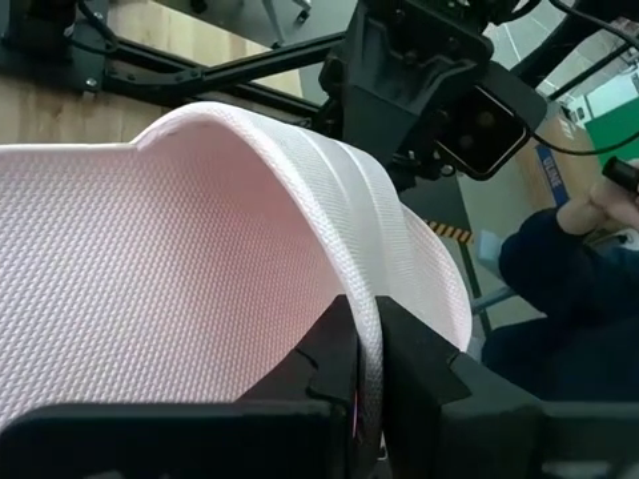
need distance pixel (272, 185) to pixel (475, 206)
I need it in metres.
It comes to 2.631 metres.
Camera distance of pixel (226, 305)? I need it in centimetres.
15.0 centimetres, roughly.
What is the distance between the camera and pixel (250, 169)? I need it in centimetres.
13.9 centimetres, roughly.
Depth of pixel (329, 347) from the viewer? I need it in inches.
It's roughly 2.9 inches from the lens.
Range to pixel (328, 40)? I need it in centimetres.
Close to 50.8 centimetres.
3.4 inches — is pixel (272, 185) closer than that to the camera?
No
